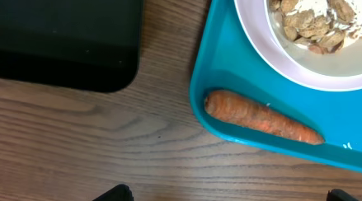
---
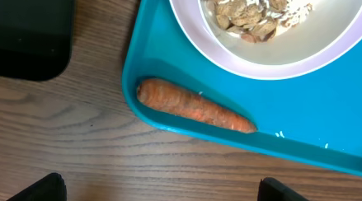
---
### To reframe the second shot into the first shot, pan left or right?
left

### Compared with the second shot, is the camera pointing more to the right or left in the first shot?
left

